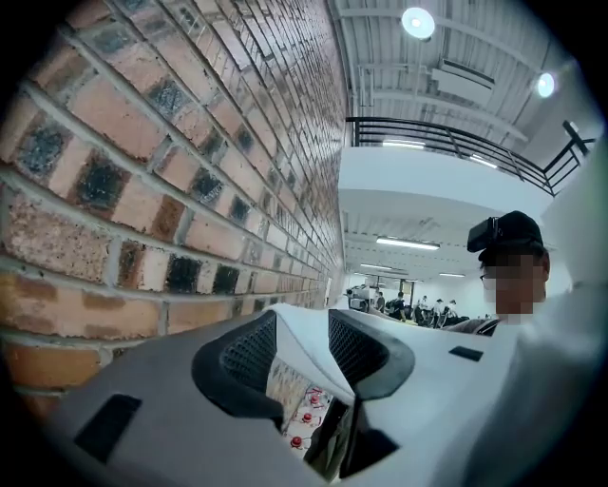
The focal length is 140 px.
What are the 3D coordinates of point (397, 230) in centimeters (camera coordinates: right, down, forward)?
(202.8, -23.8, 280.0)

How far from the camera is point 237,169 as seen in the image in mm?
216

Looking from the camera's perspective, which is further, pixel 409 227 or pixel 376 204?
pixel 409 227

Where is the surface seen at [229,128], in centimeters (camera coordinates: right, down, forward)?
(-12.0, -18.0, 17.8)

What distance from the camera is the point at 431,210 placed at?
49.16 inches

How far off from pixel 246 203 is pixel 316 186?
1.619 feet

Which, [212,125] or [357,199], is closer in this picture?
[212,125]

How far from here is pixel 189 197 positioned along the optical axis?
0.148m

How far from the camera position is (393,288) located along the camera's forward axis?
16.855 ft

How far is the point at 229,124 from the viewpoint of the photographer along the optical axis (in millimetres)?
175

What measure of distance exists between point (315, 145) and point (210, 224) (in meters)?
0.611

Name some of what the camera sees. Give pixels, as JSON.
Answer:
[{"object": "cloth", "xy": [297, 332]}]

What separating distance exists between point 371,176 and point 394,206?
1.413ft

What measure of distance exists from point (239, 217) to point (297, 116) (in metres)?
0.403

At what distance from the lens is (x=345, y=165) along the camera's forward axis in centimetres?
140.8

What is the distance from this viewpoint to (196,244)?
6.51 inches

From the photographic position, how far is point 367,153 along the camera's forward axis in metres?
1.373

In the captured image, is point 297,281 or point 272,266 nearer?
point 272,266
